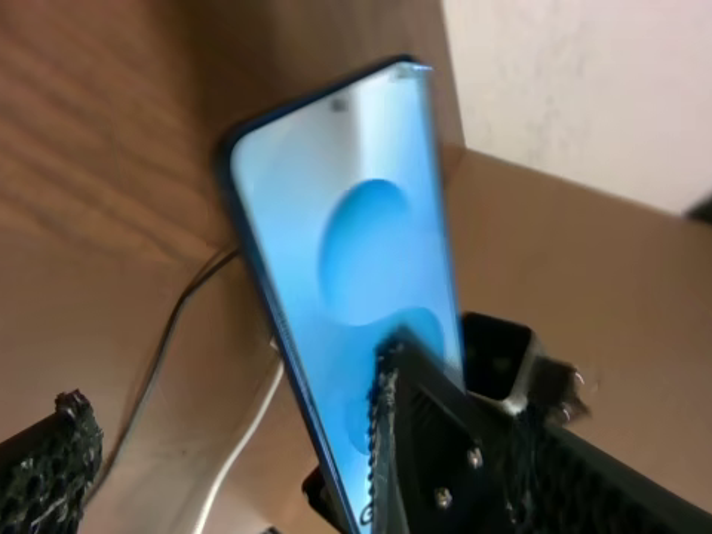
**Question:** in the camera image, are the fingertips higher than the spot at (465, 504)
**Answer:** yes

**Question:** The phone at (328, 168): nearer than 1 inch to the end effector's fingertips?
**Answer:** no

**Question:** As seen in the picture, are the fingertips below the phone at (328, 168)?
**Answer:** yes

